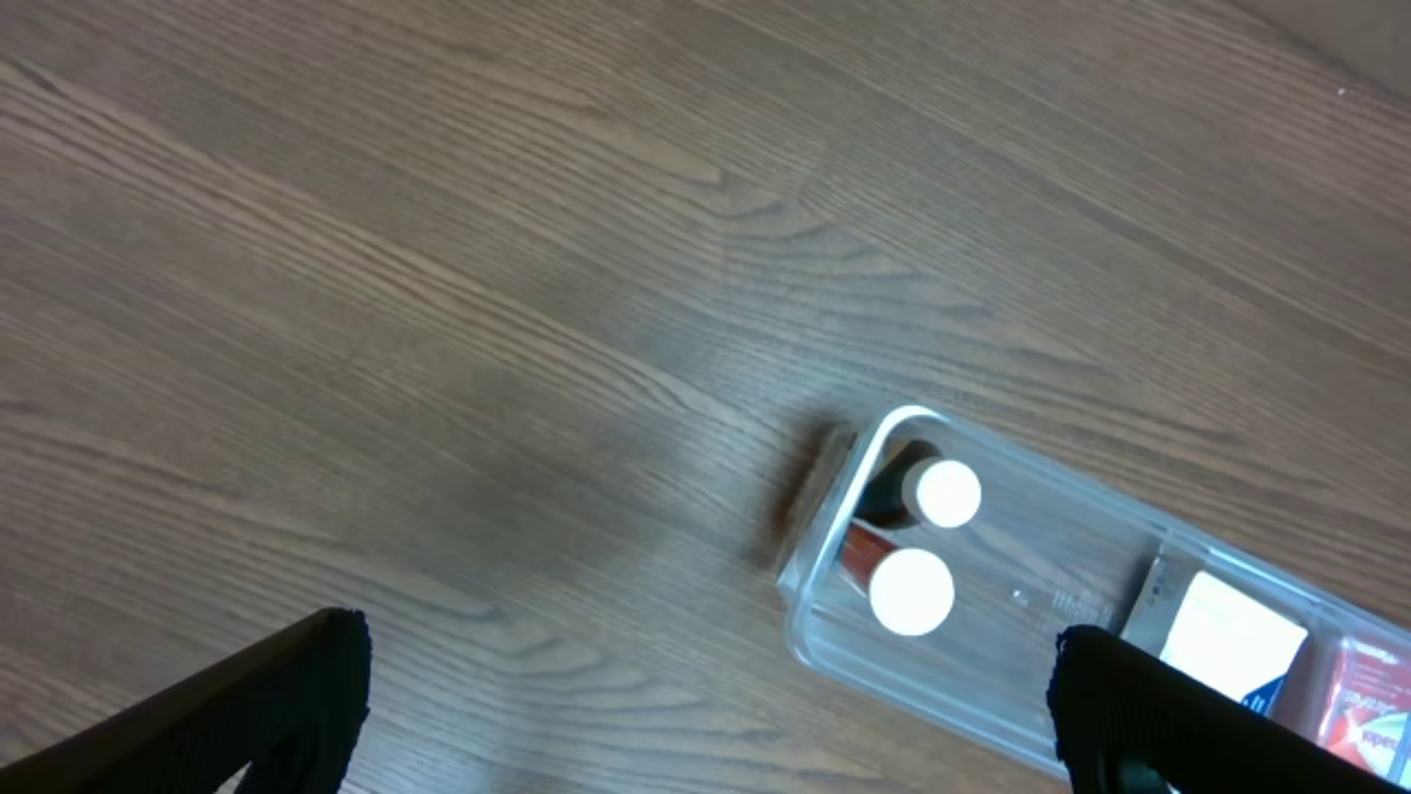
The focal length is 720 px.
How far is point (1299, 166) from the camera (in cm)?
46.5
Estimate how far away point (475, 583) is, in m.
0.40
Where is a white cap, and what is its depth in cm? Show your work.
Position in the image: (913, 585)
Edge pixels: (880, 623), (943, 560)
Size in pixels = sqrt((943 - 880)^2 + (623 - 560)^2) = 89 px
Actual size: about 3.5 cm
Distance = focal length * actual size / size in pixels = 720 * 3.5 / 89 = 28.3 cm
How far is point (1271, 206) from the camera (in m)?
0.46
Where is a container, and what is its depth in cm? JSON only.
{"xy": [1065, 554], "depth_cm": 44.0}
